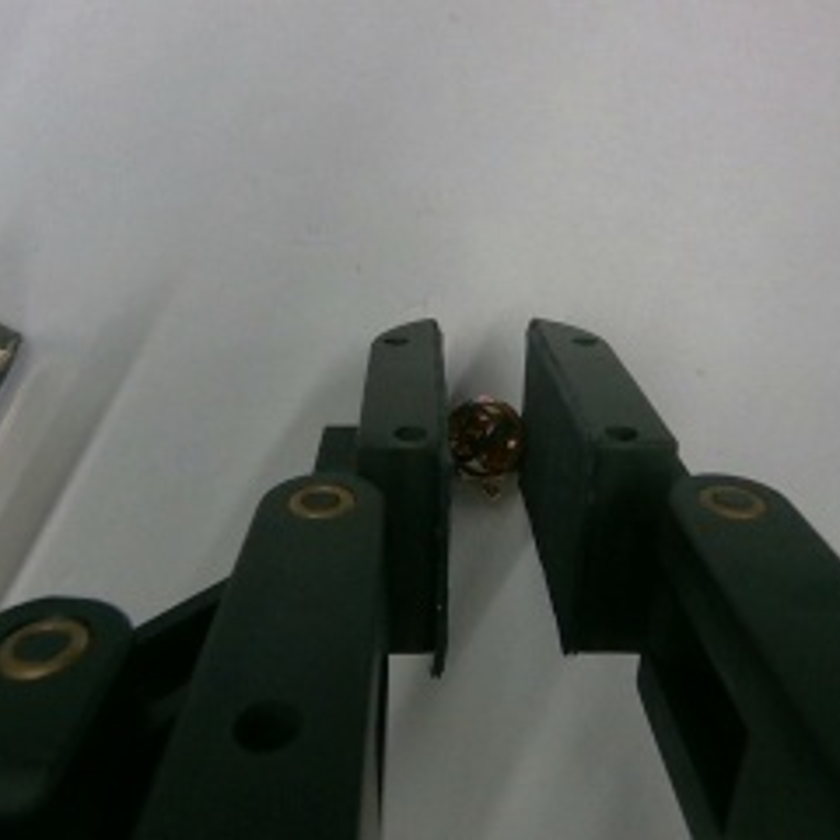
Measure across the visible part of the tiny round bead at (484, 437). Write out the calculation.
Physical size ~ 1.1 cm
Opposite edges: (462, 475), (505, 403)
Size in the image = sqrt((505 - 462)**2 + (475 - 403)**2) = 84 px
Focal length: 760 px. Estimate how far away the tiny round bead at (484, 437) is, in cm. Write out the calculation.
Distance from the camera = focal length * physical size / size in the image = 760 * 1.1 / 84 = 10.0 cm
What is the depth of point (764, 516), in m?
0.07
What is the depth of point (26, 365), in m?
0.11
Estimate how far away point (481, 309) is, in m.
0.12
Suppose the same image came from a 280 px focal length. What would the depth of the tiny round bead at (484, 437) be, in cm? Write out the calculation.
Distance from the camera = focal length * physical size / size in the image = 280 * 1.1 / 84 = 3.7 cm
